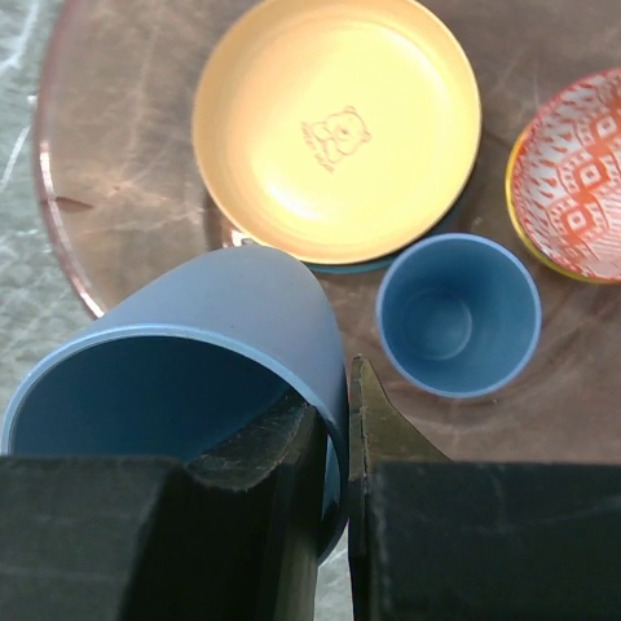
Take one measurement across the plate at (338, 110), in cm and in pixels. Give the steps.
True size ≈ 19.7 cm
Edges: (193, 132), (479, 132)
Size in the image = 479 - 193 = 286 px
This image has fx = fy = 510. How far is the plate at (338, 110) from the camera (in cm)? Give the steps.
Depth = focal length · true size / size in the image = 510 · 19.7 / 286 = 35.1 cm
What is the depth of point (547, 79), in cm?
40.4
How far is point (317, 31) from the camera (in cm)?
36.7
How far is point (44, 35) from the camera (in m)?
0.427
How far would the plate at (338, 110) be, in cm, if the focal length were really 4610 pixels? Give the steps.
Depth = focal length · true size / size in the image = 4610 · 19.7 / 286 = 317.5 cm
